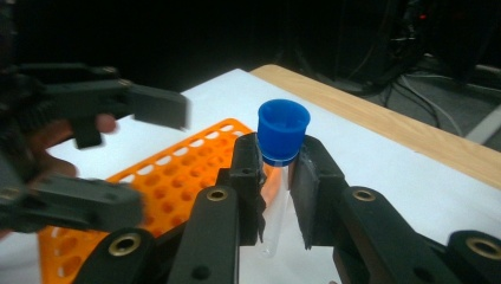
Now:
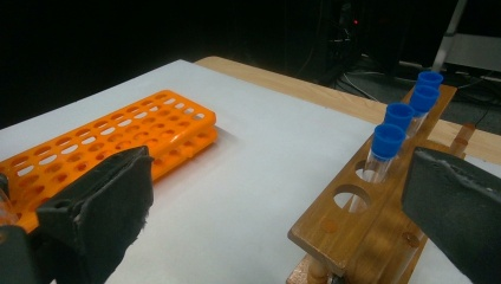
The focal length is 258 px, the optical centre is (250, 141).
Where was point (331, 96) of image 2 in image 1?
[416, 130]
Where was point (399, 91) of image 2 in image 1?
[470, 100]
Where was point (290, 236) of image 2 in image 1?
out of view
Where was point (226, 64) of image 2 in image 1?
[286, 76]
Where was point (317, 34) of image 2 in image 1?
[378, 33]
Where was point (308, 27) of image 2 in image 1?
[370, 25]
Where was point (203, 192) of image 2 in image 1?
[274, 257]
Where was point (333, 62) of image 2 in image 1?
[392, 63]
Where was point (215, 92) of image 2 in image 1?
hidden
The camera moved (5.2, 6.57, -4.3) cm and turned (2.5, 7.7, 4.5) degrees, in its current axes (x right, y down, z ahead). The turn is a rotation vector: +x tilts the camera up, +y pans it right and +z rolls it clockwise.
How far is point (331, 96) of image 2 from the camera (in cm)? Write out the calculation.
In image 1: (416, 130)
Lens distortion: small
With the camera's turn undone = (416, 130) rotated by (-2.5, -7.7, -4.5) degrees = (370, 131)
Disparity in x = 370 - 331 = 39 px
Pixels from centre = 370 - 250 = 120 px
Depth = (focal length * move right - pixels from centre * move ahead) / disparity = (258 * 5.2 - 120 * (-4.3)) / 39 = (1341.6 - (-516)) / 39 = 1857.6 / 39 = 47.6 cm
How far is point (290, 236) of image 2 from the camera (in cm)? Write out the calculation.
In image 1: out of view, so can't triangulate
Depth: about 15.1 cm
